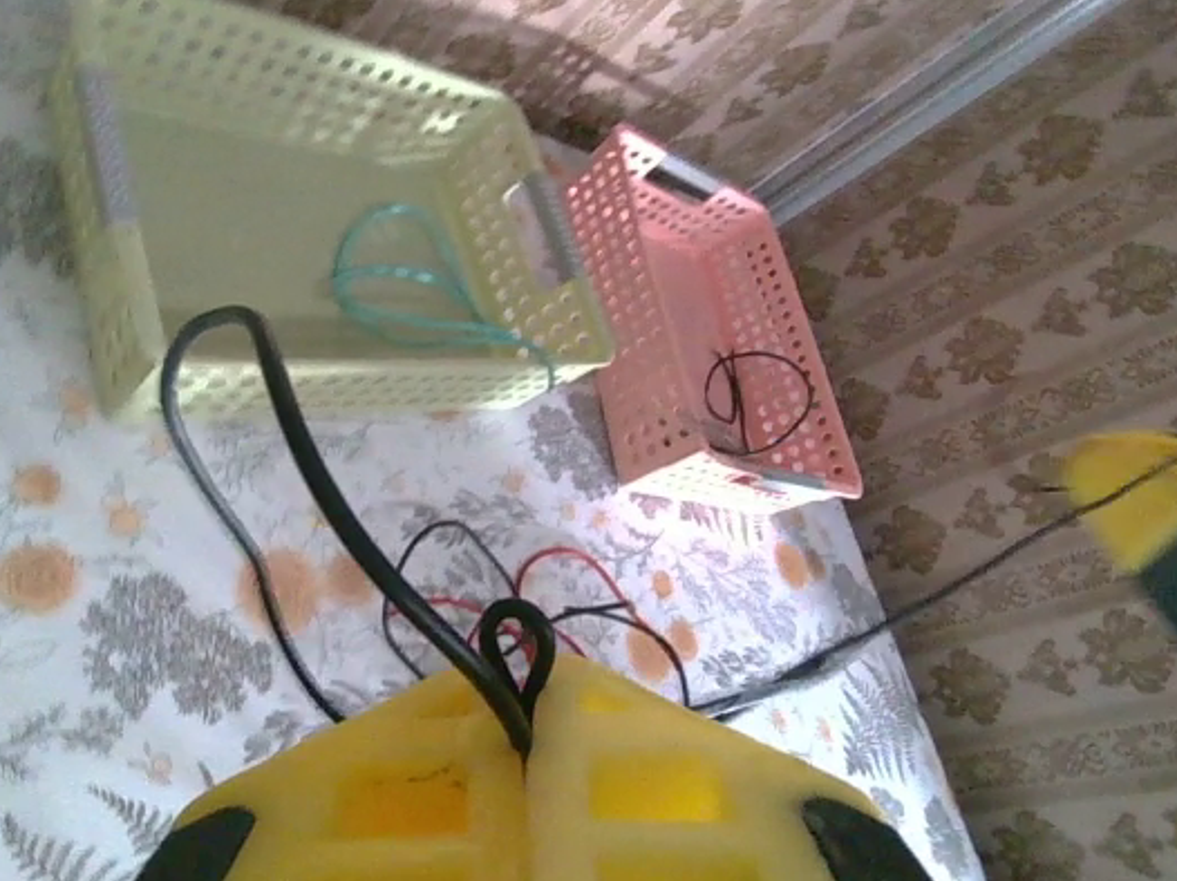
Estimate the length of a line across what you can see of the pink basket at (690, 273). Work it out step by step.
Real span: about 31.7 cm
Opposite edges: (627, 128), (751, 511)
Apparent span = sqrt((751 - 627)^2 + (511 - 128)^2) = 403 px
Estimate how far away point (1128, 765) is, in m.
0.703
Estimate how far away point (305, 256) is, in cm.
51.6
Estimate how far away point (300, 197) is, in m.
0.535
